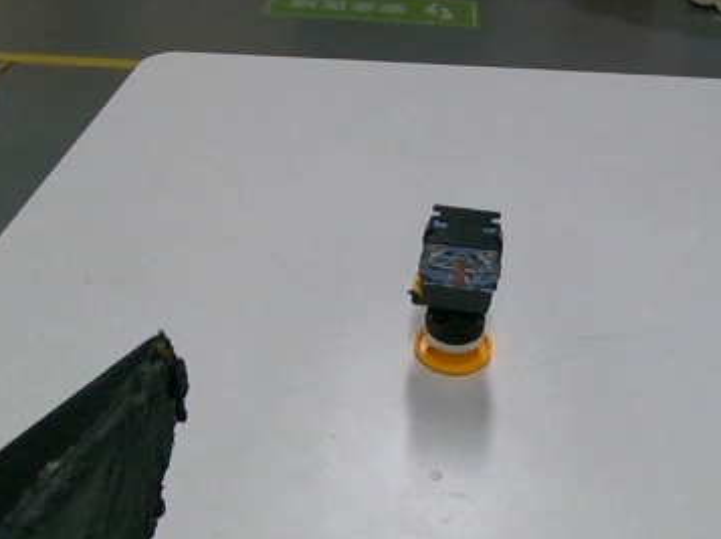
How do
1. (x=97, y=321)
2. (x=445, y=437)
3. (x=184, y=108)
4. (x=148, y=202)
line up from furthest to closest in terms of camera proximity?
(x=184, y=108) → (x=148, y=202) → (x=97, y=321) → (x=445, y=437)

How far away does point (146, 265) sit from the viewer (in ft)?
1.519

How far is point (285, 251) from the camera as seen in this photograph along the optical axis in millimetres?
473

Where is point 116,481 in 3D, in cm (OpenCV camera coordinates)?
(-2.5, 2.1, 8.6)

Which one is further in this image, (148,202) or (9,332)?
(148,202)

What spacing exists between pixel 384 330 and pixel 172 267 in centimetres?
12.9

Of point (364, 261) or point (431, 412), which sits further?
point (364, 261)

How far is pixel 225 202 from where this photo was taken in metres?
0.516

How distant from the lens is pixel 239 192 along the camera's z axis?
1.732ft

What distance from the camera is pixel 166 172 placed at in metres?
0.547

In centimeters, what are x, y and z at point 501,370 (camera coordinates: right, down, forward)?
(6.8, 4.8, 39.0)

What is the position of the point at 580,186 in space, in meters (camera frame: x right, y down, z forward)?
(0.149, -0.056, 0.534)

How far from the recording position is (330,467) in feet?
1.130

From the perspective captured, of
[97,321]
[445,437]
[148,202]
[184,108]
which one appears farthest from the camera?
[184,108]

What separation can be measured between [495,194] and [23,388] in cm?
29.8

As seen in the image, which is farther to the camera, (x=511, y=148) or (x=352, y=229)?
(x=511, y=148)

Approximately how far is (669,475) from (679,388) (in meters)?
0.056

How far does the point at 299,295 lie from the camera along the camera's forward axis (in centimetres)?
43.9

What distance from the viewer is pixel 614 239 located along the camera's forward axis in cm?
48.4

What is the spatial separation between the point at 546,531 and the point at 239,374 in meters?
0.158

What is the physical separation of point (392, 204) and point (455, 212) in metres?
0.153

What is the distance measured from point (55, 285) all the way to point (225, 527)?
19.3 centimetres

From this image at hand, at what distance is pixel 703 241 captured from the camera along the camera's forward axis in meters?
0.483
